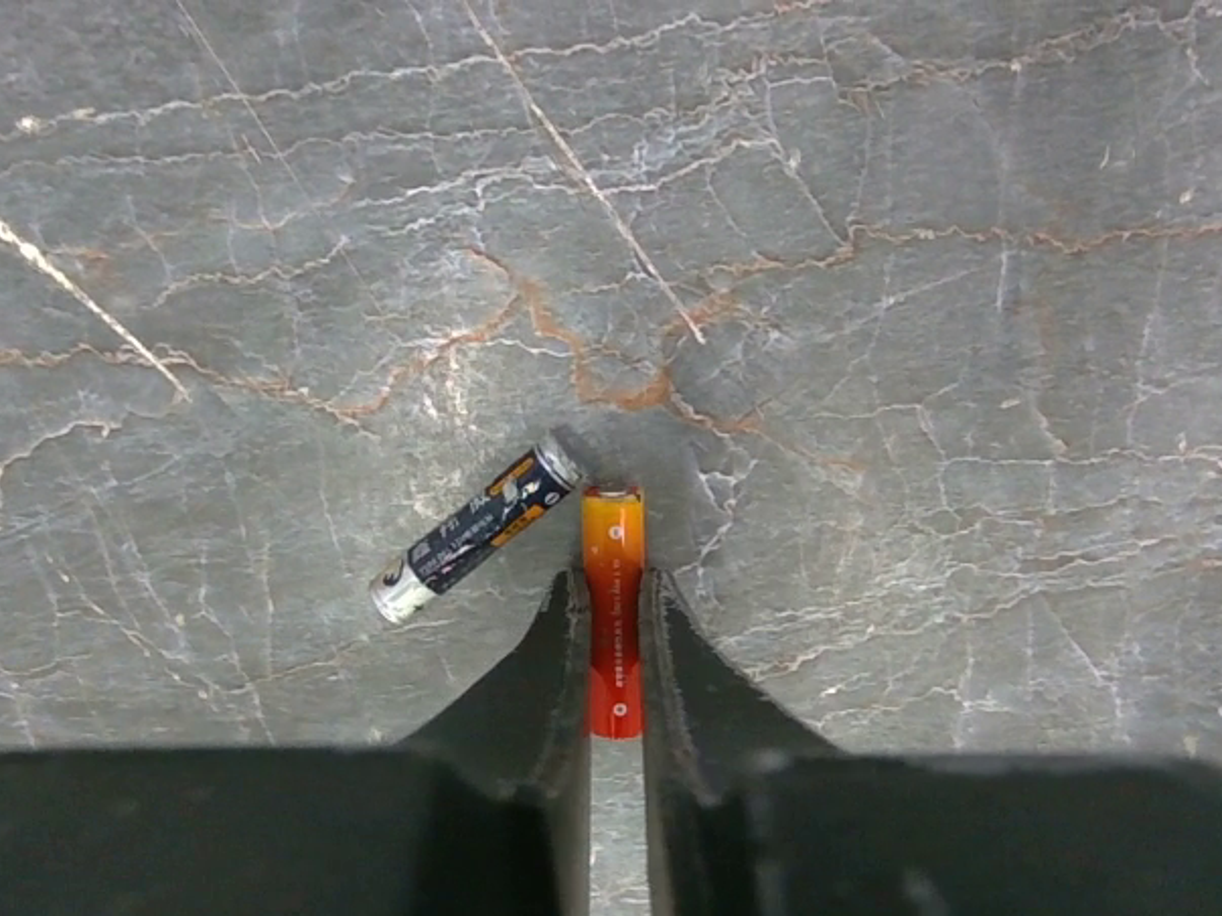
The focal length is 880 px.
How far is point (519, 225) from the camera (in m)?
0.14
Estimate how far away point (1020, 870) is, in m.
0.03
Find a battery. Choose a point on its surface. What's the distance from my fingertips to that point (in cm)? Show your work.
Where the fingertips would meet: pixel (619, 590), depth ~ 14.9 cm
Battery: pixel (533, 485), depth ~ 14.2 cm
Forward = object depth - fingertip depth = 14.2 - 14.9 = -0.7 cm
Right of the fingertips ~ -1.4 cm
Down from the fingertips ~ -1.8 cm
Total distance = sqrt(forward**2 + right**2 + down**2) = sqrt((-0.7)**2 + (-1.4)**2 + (-1.8)**2) = 2.4 cm
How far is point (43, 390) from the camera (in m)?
0.15
